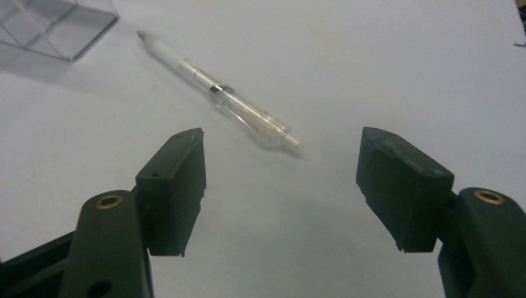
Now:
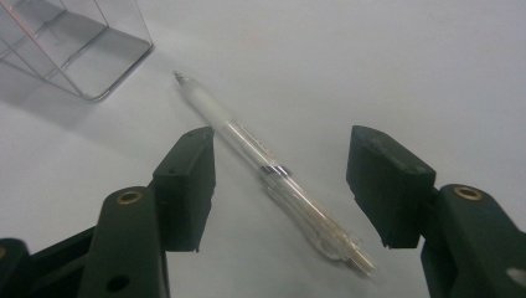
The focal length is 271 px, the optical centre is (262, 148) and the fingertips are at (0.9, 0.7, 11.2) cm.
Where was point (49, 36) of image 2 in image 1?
[32, 12]
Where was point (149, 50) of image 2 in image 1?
[115, 20]
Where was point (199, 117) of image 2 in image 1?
[161, 64]
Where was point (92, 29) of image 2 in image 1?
[63, 7]
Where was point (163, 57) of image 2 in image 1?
[127, 24]
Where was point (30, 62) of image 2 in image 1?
[14, 34]
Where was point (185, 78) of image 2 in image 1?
[146, 34]
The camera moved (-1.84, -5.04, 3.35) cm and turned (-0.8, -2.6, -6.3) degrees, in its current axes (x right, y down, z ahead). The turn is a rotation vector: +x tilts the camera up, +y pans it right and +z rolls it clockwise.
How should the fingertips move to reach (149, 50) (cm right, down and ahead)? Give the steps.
In image 1: (115, 20)
Lens distortion: small
Without the rotation = (115, 20) rotated by (0.8, 2.6, 6.3) degrees = (144, 4)
Shift in y = 4 - 50 = -46 px
Pixels from centre = 4 - 148 = -144 px
Depth = (focal length · move down - pixels from centre · move ahead) / shift = (271 · (-5.04) - (-144) · 3.35) / (-46) = (-1365.84 - (-482.4)) / (-46) = -883.44 / (-46) = 19.2 cm
Right of the camera = (x - centre x) · depth / focal length = (149 - 262) · 19.2 / 271 = -8.0 cm
Down from the camera = (y - centre y) · depth / focal length = (50 - 148) · 19.2 / 271 = -6.9 cm
Offset = (right, down, depth) - fingertips = (-8.0, -6.9, 19.2) - (0.9, 0.7, 11.2) = (-8.9, -7.6, 8.0) cm
Between the fingers? no
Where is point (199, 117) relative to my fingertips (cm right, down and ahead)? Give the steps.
In image 1: (161, 64)
Lens distortion: small
Without the rotation = (161, 64) rotated by (0.8, 2.6, 6.3) degrees = (184, 51)
Shift in y = 51 - 117 = -66 px
Pixels from centre = 51 - 148 = -97 px
Depth = (focal length · move down - pixels from centre · move ahead) / shift = (271 · (-5.04) - (-97) · 3.35) / (-66) = (-1365.84 - (-324.95)) / (-66) = -1040.89 / (-66) = 15.8 cm
Right of the camera = (x - centre x) · depth / focal length = (199 - 262) · 15.8 / 271 = -3.7 cm
Down from the camera = (y - centre y) · depth / focal length = (117 - 148) · 15.8 / 271 = -1.8 cm
Offset = (right, down, depth) - fingertips = (-3.7, -1.8, 15.8) - (0.9, 0.7, 11.2) = (-4.6, -2.5, 4.6) cm
Between the fingers? no
